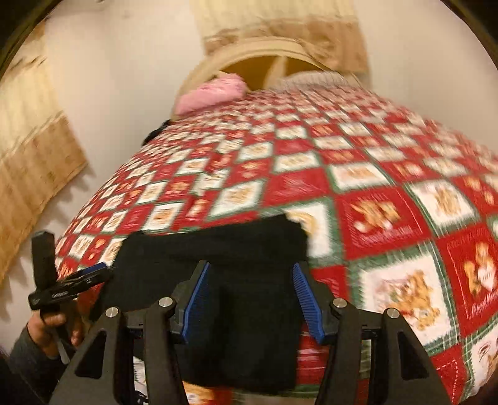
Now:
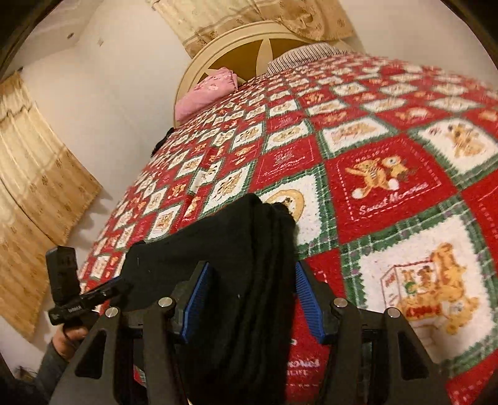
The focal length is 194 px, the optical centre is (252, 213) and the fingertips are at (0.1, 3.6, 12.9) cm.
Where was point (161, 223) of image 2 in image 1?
[159, 217]
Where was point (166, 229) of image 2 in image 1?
[165, 223]
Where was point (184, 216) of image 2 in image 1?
[187, 215]
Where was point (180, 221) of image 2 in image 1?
[182, 220]
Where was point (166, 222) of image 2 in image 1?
[165, 217]
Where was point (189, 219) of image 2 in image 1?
[194, 220]
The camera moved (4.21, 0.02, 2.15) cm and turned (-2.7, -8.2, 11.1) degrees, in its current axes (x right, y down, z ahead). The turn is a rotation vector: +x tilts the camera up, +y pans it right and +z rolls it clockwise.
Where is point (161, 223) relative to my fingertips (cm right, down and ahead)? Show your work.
Same point in image 1: (159, 217)
Lens distortion: small
Corrected for the turn = (159, 217) rotated by (2.7, 8.2, -11.1) degrees = (193, 222)
Parallax in x = 193 − 161 = 32 px
Pixels from centre = 193 − 252 = -59 px
Depth = (focal length × move right − pixels from centre × move ahead) / parallax = (194 × 4.21 − (-59) × 2.15) / 32 = (816.74 − (-126.85)) / 32 = 943.59 / 32 = 29.5 cm
Right of the camera ≈ -15.0 cm
Down from the camera ≈ 1.7 cm
From the fingertips = (right, down, depth) − fingertips = (-15.0, 1.7, 29.5) − (0.1, 3.6, 12.9) = (-15.1, -1.9, 16.6) cm
Between the fingers? no
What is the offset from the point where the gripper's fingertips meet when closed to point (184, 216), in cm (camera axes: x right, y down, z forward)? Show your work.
Same point in image 1: (187, 215)
Lens distortion: small
Corrected for the turn = (187, 215) rotated by (2.7, 8.2, -11.1) degrees = (217, 215)
Parallax in x = 217 − 184 = 33 px
Pixels from centre = 217 − 252 = -35 px
Depth = (focal length × move right − pixels from centre × move ahead) / parallax = (194 × 4.21 − (-35) × 2.15) / 33 = (816.74 − (-75.25)) / 33 = 891.99 / 33 = 27.0 cm
Right of the camera ≈ -9.9 cm
Down from the camera ≈ 0.4 cm
From the fingertips = (right, down, depth) − fingertips = (-9.9, 0.4, 27.0) − (0.1, 3.6, 12.9) = (-10.0, -3.2, 14.1) cm
Between the fingers? no
